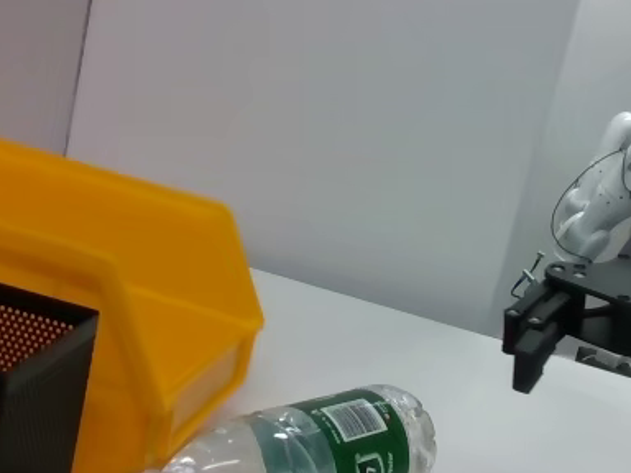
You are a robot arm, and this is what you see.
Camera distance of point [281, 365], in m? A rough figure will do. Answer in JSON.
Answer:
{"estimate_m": 0.67}
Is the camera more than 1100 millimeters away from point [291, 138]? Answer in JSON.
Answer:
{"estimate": false}
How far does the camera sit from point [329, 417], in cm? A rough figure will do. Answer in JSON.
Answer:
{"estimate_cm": 47}
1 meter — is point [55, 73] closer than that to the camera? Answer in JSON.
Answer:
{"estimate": true}
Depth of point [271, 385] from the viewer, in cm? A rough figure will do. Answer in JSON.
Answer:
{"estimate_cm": 64}
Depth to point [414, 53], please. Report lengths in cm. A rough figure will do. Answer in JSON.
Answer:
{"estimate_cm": 83}
